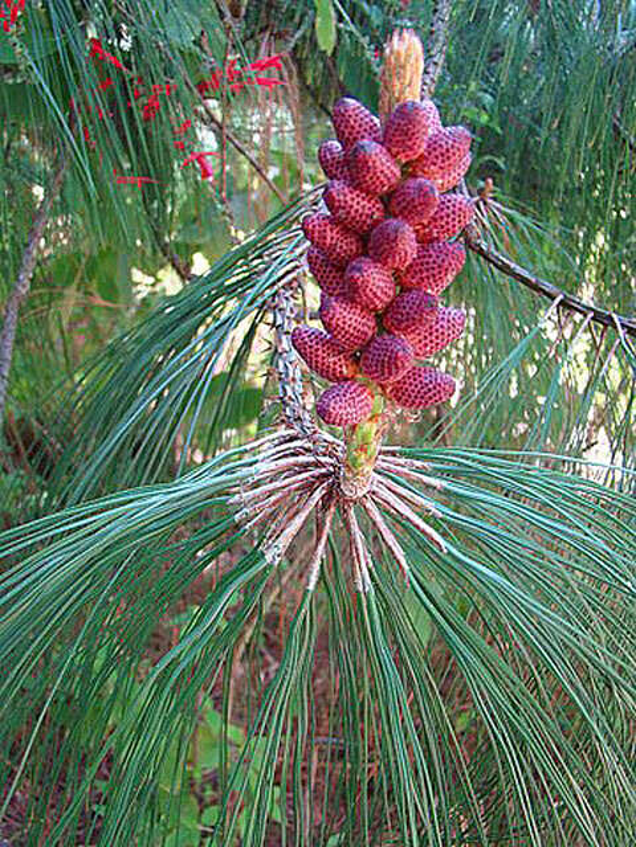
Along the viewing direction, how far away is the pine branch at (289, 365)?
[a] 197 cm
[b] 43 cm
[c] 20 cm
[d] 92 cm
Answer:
[b] 43 cm
